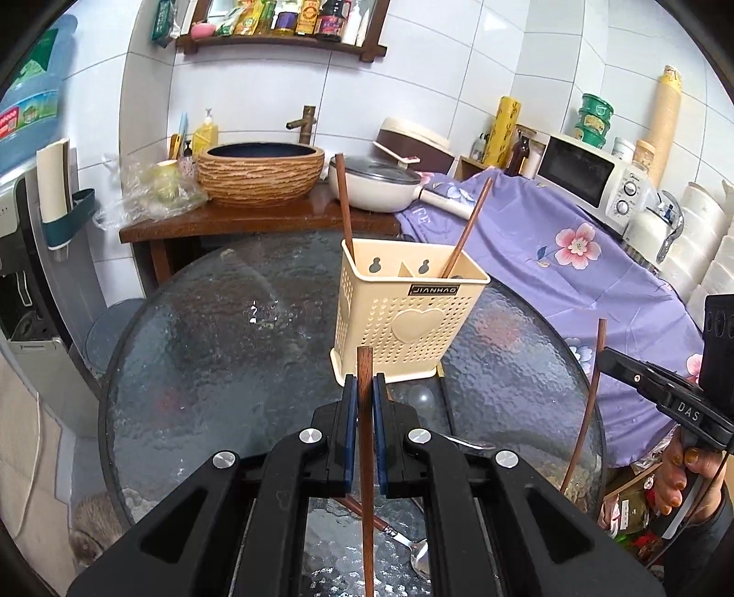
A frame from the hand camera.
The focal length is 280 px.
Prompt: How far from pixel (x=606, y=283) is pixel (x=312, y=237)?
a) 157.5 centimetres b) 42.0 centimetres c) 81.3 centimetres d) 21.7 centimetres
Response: c

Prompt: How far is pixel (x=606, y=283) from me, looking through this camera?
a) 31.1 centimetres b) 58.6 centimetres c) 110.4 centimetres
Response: b

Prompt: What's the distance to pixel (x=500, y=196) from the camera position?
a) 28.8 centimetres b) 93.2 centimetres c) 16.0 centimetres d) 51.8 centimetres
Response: b

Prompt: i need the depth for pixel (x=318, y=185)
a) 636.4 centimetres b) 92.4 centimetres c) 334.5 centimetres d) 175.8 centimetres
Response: b

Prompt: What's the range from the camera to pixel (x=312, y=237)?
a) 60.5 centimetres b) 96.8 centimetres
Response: a

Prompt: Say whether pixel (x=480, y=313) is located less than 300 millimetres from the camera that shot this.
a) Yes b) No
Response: b

